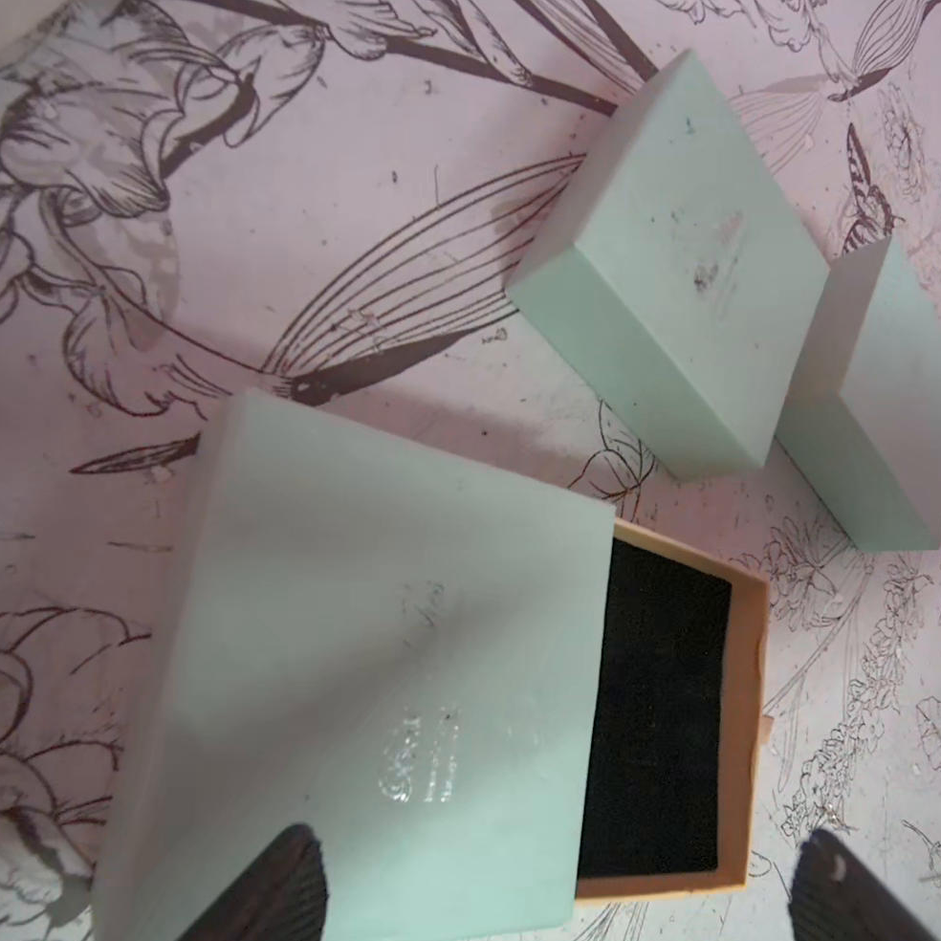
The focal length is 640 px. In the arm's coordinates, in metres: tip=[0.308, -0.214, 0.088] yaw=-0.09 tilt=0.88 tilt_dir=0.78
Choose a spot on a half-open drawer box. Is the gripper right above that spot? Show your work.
Half-open drawer box: pixel (370, 693)
Spot straight below the gripper: (430, 802)
Offset right in the picture ≈ -0.014 m
Offset up in the picture ≈ 0.021 m
Picture right, in the arm's axes = (cos(yaw), sin(yaw)) = (cos(-0.09), sin(-0.09)) = (0.996, -0.090)
Picture up, in the arm's axes = (-sin(yaw), cos(yaw)) = (0.090, 0.996)
Move = offset right × picture right + offset up × picture up = -0.014 × (0.996, -0.090) + 0.021 × (0.090, 0.996) = (-0.012, 0.022) m
Target = tip + move = (0.308, -0.214) + (-0.012, 0.022) = (0.296, -0.192) m
Distance to move = √((-0.012)² + 0.022²) = 0.025 m
Lined up (within 0.02 m)? 0.025 ≥ 0.02, so no
